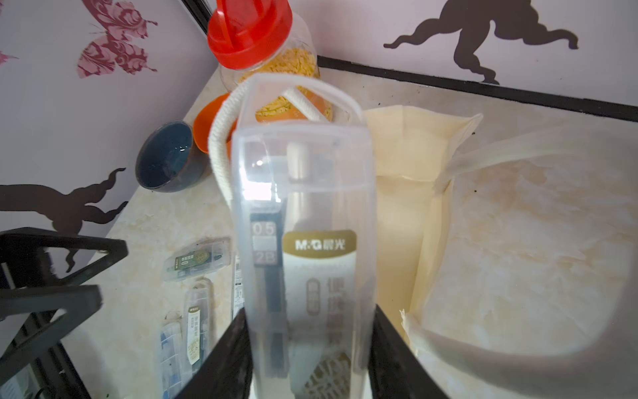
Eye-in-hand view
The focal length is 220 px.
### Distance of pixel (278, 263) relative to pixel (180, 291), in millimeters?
Around 422 mm, point to point.

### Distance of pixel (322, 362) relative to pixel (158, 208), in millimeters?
Around 532 mm, point to point.

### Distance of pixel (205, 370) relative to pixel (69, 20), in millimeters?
Around 634 mm, point to point.

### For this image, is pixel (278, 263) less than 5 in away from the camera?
yes

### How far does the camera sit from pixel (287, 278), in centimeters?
I'd say 7.0 cm.

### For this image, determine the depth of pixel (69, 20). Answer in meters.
0.405 m from the camera.

